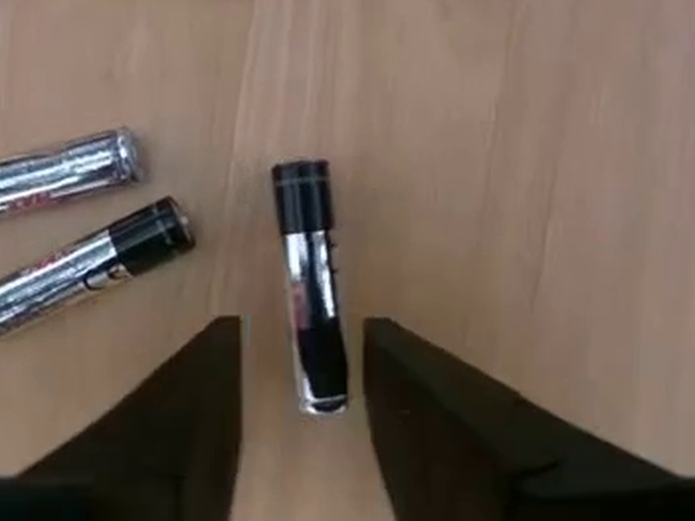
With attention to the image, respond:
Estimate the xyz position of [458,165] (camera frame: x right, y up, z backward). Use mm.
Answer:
(19, 17, -118)

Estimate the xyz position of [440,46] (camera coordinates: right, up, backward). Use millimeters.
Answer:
(16, 38, -116)

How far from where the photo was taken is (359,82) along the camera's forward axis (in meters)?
0.115

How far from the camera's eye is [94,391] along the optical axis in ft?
0.369

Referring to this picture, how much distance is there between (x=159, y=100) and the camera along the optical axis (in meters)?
0.111

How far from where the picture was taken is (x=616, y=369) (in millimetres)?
123

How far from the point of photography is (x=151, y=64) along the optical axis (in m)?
0.110

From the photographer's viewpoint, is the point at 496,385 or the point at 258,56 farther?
the point at 258,56

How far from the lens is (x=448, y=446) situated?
0.076 metres

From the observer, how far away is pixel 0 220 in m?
0.109

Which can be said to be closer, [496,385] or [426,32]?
[496,385]

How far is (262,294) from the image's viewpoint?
0.378 feet

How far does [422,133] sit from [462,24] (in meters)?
0.021

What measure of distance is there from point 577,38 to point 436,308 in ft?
0.178

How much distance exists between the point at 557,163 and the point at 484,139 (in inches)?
0.54

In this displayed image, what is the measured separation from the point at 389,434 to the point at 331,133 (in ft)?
0.172

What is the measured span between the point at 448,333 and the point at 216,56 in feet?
0.213

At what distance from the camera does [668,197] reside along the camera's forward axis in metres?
0.123

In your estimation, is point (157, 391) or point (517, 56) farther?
point (517, 56)

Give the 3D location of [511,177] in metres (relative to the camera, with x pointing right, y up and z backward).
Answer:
(0.029, 0.015, -0.119)

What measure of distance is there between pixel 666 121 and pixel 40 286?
11.5 cm
